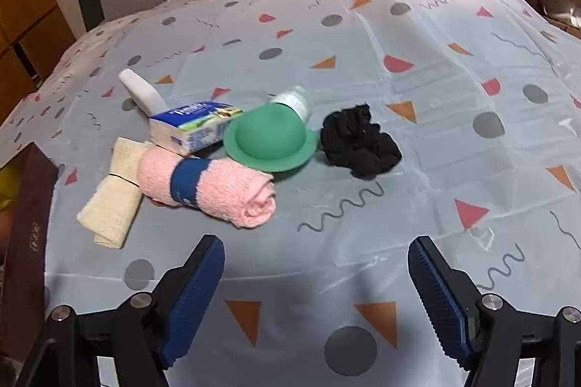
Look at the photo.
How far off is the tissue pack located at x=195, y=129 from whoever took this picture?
That's 230 mm.
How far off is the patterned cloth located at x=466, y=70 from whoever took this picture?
That's 275 mm.
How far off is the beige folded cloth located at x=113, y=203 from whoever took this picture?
That's 221 mm.
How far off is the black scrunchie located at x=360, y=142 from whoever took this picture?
That's 232 mm.
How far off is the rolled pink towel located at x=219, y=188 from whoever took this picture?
That's 205 mm.
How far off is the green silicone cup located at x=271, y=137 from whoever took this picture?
That's 230 mm.
